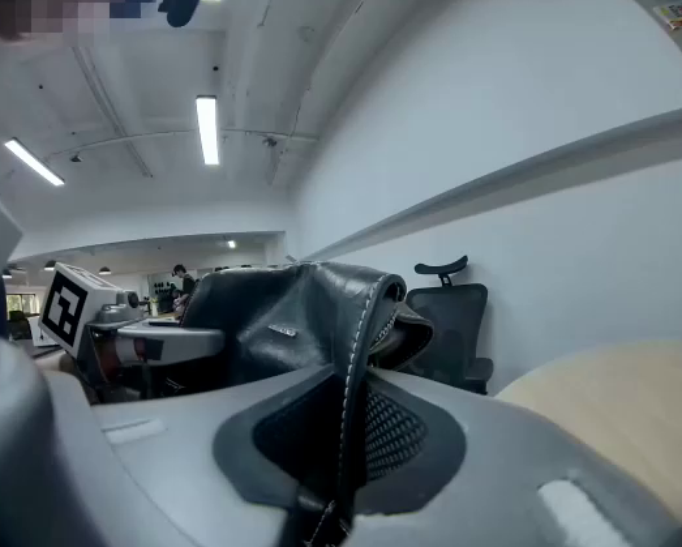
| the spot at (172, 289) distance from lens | 3214 millimeters |
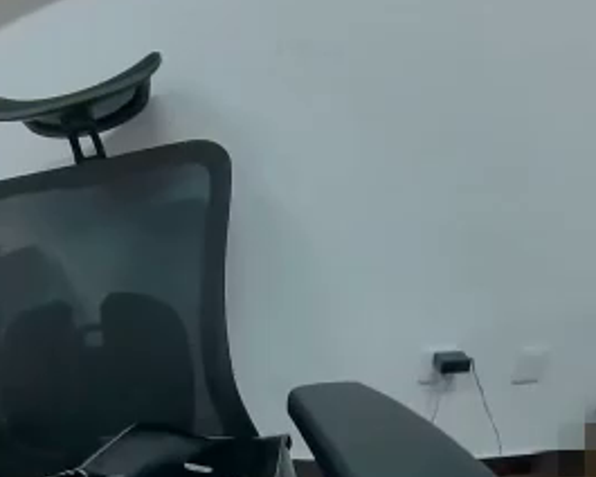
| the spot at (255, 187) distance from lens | 693 millimeters |
